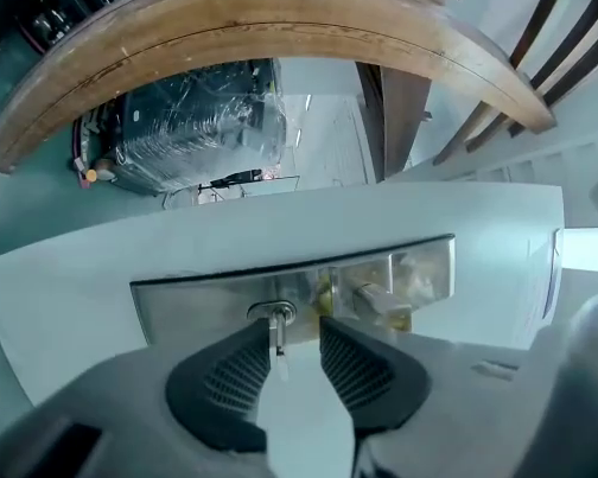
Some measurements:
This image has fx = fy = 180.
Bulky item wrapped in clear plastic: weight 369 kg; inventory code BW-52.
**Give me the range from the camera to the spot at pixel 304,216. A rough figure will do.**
Close to 14 centimeters.

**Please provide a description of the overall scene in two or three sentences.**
A gripper with two dark, ridged fingers is positioned before a pale surface fitted with a shiny metal plate, which has a keyhole and a handle-like fitting. A curved piece of wood crosses the upper part of the view. Beyond it are a bulky dark item covered in clear plastic and several slanted wooden pieces.

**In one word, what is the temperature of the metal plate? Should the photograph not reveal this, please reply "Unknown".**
Unknown

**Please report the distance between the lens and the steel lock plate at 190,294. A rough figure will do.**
About 13 centimeters.

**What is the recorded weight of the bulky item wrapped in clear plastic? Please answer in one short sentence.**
The recorded weight of the wrapped item is 369 kg.

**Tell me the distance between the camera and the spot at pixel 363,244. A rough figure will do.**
Close to 15 centimeters.

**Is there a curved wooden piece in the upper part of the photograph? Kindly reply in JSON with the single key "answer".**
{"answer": "yes"}

